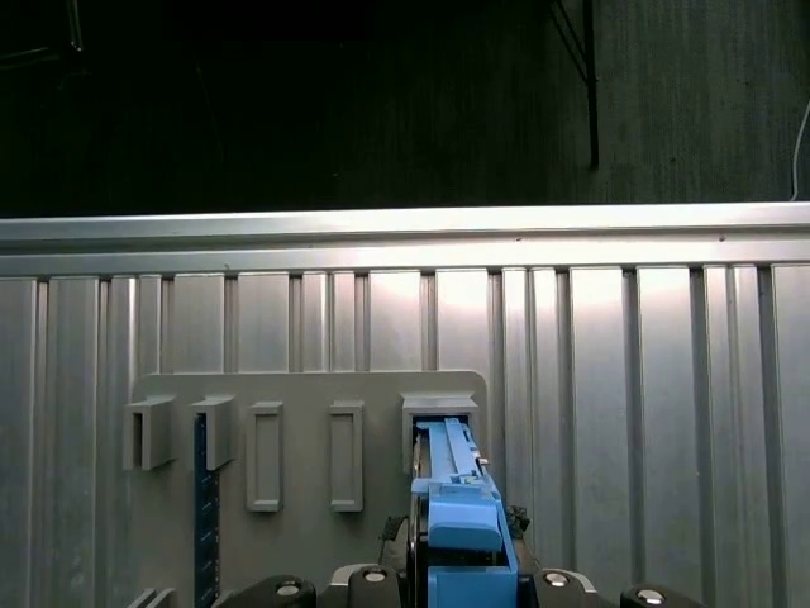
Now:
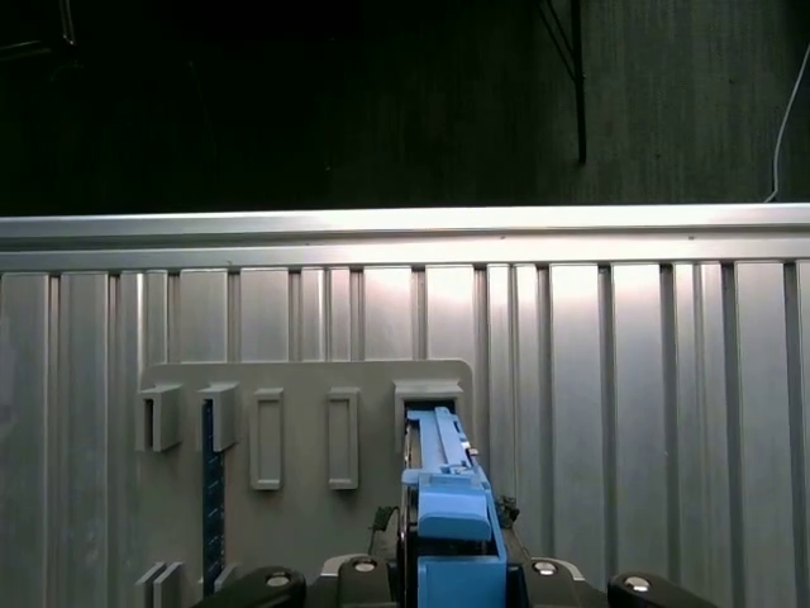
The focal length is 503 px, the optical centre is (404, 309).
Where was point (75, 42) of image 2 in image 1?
[82, 48]
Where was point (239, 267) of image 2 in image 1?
[237, 272]
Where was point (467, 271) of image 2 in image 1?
[481, 275]
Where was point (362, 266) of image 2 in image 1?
[368, 270]
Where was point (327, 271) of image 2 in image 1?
[330, 276]
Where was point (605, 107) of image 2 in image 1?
[617, 109]
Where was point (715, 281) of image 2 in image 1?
[750, 286]
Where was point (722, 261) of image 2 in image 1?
[757, 264]
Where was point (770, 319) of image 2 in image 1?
out of view
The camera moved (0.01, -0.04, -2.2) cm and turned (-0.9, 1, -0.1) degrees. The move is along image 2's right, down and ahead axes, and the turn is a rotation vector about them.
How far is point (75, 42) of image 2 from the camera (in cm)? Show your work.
Same point in image 1: (82, 48)
Lens distortion: small
With the camera's turn undone = (82, 48) rotated by (0.9, -1, 0.1) degrees = (67, 34)
Disparity in x = 67 - 75 = -8 px, too small to triangulate
Depth by eye ≈ 114.5 cm
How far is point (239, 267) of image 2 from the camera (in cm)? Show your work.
Same point in image 1: (237, 272)
Lens distortion: small
With the camera's turn undone = (237, 272) rotated by (0.9, -1, 0.1) degrees = (227, 263)
Disparity in x = 227 - 239 = -12 px
Pixels from centre = 227 - 404 = -177 px
Depth = (focal length × move right - pixels from centre × move ahead) / disparity = (503 × 0.01 - (-177) × (-2.2)) / (-12) = (5.03 - 389.4) / (-12) = -384.37 / (-12) = 32.0 cm
